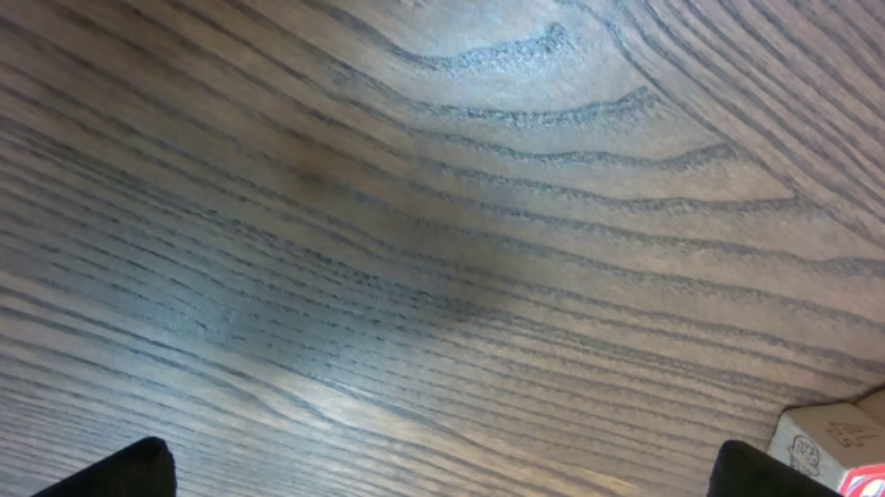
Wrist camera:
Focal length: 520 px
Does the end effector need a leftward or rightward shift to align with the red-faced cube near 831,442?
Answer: right
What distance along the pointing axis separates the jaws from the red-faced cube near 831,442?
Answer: 6.9 cm
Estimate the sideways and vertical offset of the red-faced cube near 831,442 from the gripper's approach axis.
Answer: 14.4 cm to the right and 5.9 cm down
